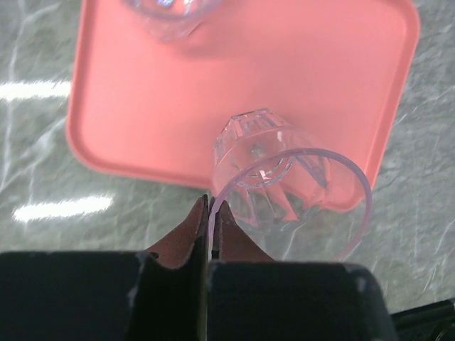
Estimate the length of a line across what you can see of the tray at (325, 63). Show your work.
Physical size: about 32.0 cm
Edges: (71, 93), (400, 93)
Size in the image = 400 - 71 = 329 px
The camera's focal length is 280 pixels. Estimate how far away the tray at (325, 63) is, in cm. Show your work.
Depth = focal length * physical size / size in the image = 280 * 32.0 / 329 = 27.2 cm
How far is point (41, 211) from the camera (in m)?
0.242
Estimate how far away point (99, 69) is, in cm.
22.9
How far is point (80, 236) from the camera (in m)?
0.254
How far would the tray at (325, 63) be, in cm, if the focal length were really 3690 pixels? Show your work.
Depth = focal length * physical size / size in the image = 3690 * 32.0 / 329 = 358.9 cm
